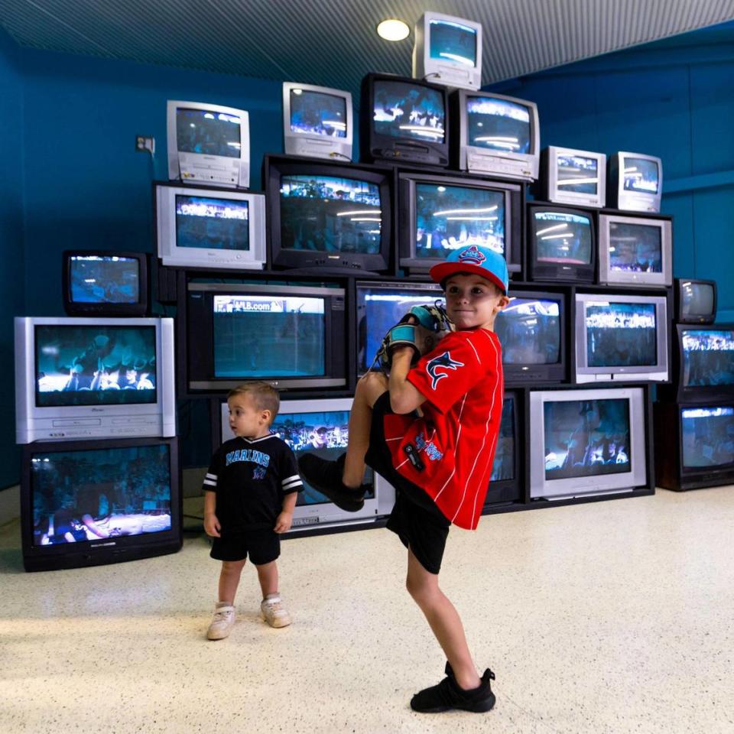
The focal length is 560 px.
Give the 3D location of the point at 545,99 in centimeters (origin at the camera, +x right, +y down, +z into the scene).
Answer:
(159, -238, 494)

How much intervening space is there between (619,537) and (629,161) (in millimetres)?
2530

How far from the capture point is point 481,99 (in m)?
3.40

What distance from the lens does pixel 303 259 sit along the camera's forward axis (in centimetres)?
307

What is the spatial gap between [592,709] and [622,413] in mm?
2673

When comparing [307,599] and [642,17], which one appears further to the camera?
[642,17]

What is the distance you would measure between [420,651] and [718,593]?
4.23ft

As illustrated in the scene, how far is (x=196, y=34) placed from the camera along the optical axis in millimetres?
3607

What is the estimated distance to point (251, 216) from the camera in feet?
9.70

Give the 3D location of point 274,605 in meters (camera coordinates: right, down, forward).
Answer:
(-0.33, 0.85, 1.99)

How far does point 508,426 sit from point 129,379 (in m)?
2.23

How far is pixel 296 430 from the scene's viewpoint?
307 centimetres

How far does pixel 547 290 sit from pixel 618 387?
85 centimetres

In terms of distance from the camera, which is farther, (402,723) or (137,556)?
(137,556)

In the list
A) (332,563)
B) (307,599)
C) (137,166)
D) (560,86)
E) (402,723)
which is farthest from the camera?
(560,86)

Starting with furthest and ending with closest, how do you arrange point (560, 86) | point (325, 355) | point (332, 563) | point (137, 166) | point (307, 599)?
point (560, 86), point (137, 166), point (325, 355), point (332, 563), point (307, 599)

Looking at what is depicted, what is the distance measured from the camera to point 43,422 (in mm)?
2617

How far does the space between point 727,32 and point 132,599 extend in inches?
212

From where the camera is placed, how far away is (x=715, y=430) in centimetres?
402

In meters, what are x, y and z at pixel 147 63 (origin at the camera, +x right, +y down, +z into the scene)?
(-1.55, -2.14, 3.92)

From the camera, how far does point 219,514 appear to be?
1952 millimetres

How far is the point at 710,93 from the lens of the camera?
4387 millimetres

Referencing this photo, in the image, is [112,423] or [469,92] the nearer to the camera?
[112,423]
